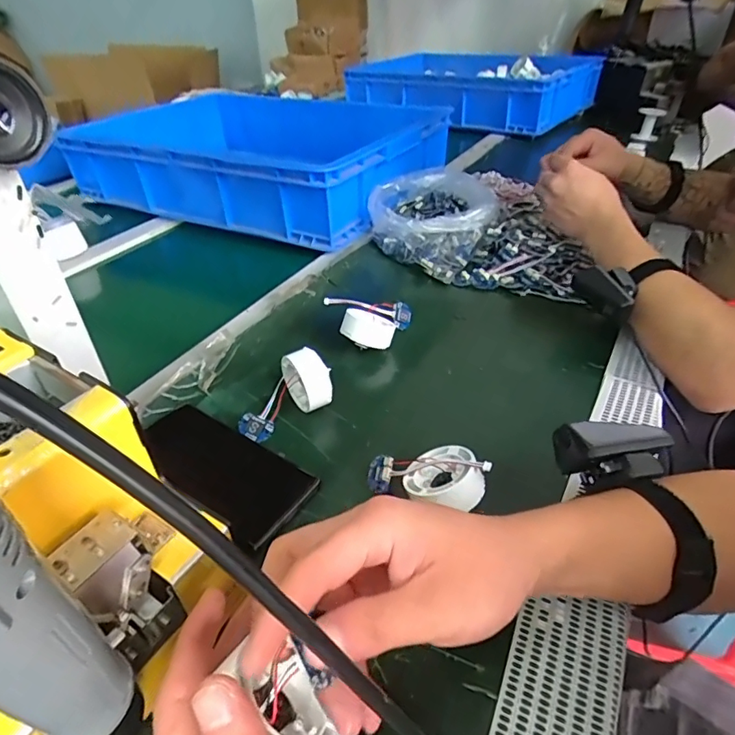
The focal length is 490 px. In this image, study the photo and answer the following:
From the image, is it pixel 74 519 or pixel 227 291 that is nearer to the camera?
pixel 74 519

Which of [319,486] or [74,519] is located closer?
[74,519]

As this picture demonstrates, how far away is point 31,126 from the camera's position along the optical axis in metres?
0.282

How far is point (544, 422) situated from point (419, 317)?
0.192 meters

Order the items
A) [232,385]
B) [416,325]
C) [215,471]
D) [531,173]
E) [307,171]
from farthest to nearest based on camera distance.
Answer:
[531,173] → [307,171] → [416,325] → [232,385] → [215,471]

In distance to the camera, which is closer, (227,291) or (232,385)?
(232,385)

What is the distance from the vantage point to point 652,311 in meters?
0.471

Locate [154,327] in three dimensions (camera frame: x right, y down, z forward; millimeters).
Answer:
(-460, -86, 1066)

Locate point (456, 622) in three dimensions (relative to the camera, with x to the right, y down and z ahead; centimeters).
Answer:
(3.8, 10.9, 21.0)

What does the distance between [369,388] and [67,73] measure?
7.022 feet

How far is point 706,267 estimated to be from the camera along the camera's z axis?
94.9 cm

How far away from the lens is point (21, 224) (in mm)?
316

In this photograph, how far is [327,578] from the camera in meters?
0.205

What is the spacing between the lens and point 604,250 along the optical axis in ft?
1.869

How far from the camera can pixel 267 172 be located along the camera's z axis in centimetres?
64.1

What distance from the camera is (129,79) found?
194.0 centimetres

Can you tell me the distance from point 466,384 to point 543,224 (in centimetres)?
29.3

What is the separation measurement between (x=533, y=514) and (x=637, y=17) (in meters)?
1.646

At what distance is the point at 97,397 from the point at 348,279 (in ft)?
1.393

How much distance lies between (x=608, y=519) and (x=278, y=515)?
0.216 meters

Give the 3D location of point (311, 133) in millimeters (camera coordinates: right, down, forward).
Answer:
(-117, -494, 1044)

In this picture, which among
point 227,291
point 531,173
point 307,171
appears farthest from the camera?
point 531,173

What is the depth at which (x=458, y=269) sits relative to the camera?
644 millimetres
